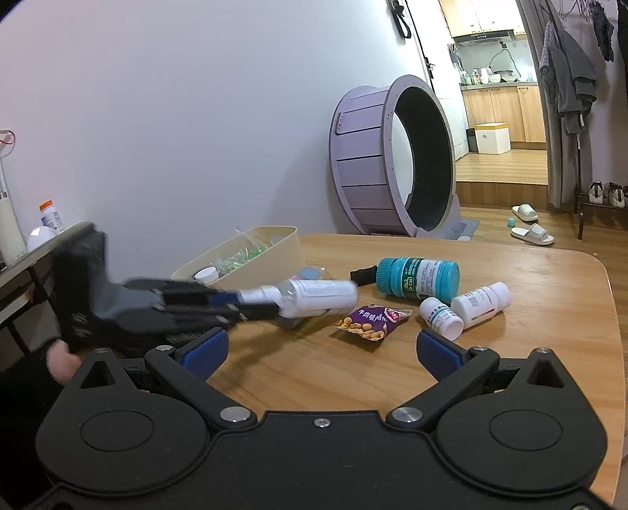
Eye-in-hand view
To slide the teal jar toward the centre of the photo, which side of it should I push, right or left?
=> Right
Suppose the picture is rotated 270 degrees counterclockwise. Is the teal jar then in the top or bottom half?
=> Bottom
